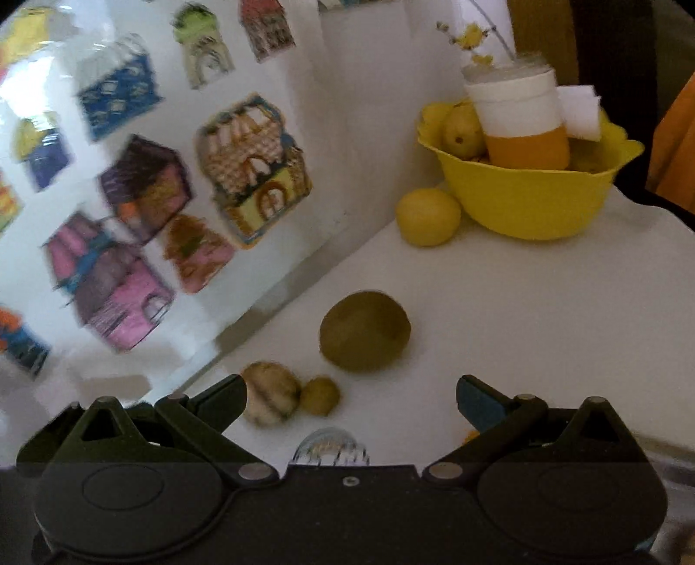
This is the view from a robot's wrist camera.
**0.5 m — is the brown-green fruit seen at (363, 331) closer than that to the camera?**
Yes

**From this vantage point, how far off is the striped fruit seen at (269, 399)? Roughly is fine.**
0.21 m

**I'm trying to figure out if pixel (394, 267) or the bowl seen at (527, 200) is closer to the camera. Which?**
The bowl seen at (527, 200)

